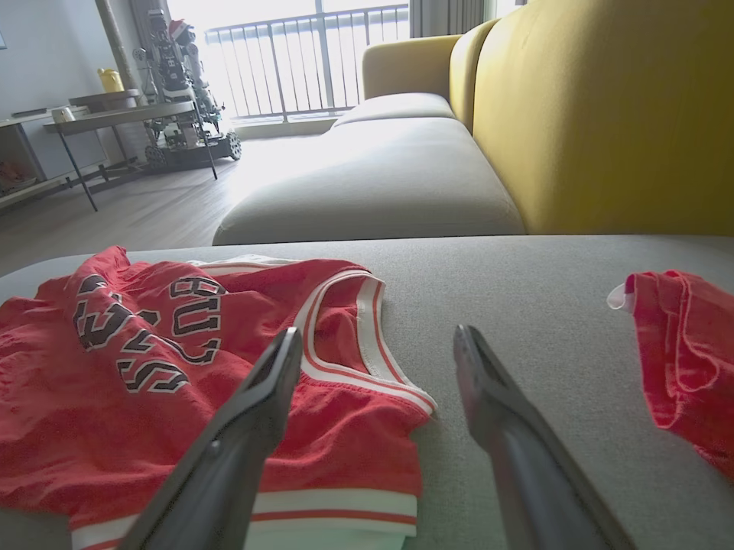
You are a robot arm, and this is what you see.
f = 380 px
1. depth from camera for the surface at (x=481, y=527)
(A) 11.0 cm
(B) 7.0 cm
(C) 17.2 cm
C
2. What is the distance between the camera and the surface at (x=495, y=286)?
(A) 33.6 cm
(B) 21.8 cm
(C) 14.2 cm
A
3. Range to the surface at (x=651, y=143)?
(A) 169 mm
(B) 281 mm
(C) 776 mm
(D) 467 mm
D
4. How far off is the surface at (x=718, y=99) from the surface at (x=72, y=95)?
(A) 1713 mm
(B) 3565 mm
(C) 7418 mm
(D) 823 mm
B
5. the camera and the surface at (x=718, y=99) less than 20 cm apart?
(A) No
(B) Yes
A
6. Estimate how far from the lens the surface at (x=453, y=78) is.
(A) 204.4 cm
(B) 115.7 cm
A
